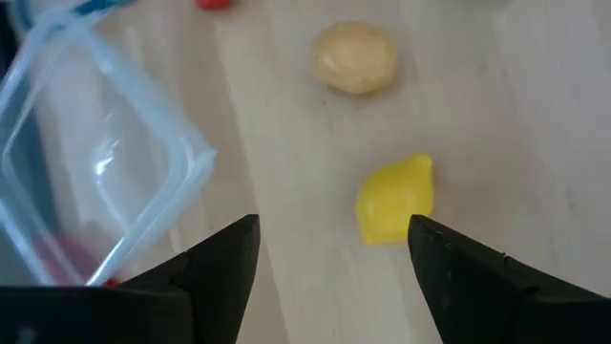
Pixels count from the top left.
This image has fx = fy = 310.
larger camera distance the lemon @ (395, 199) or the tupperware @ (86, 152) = The tupperware
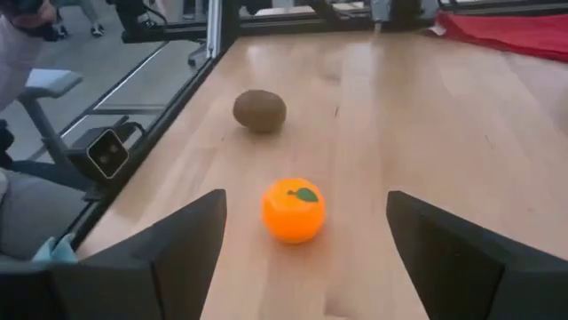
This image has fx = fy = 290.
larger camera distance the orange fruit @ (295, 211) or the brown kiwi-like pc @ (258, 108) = The brown kiwi-like pc
